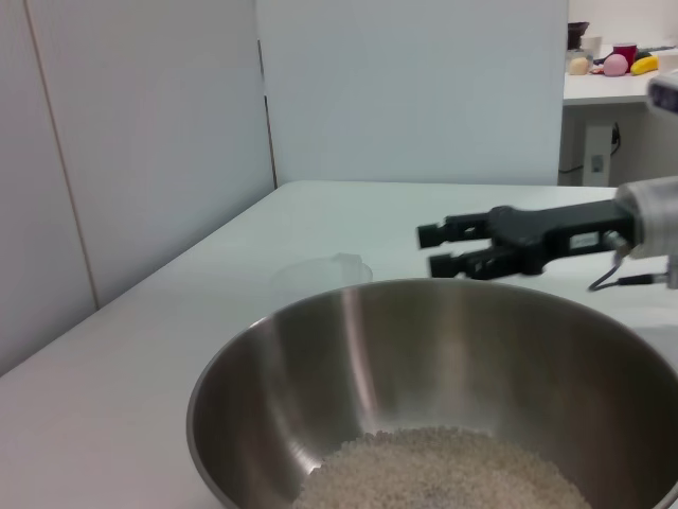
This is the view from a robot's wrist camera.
Prompt: Estimate the distance between the camera and the shelf at <622, 82>. Use centimeters. No need to be exact.
Response: 171 centimetres.

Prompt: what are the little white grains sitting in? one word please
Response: bowl

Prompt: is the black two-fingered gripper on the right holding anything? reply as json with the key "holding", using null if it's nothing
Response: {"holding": null}

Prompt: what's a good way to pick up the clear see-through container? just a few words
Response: grip it gently, don't squeeze

Prompt: Depth of the translucent grain cup at <318, 278> from the viewer, in centimeters? No need to be exact.
Response: 60 centimetres.

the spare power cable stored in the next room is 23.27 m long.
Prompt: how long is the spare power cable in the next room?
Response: the spare power cable is 23.27 m long.

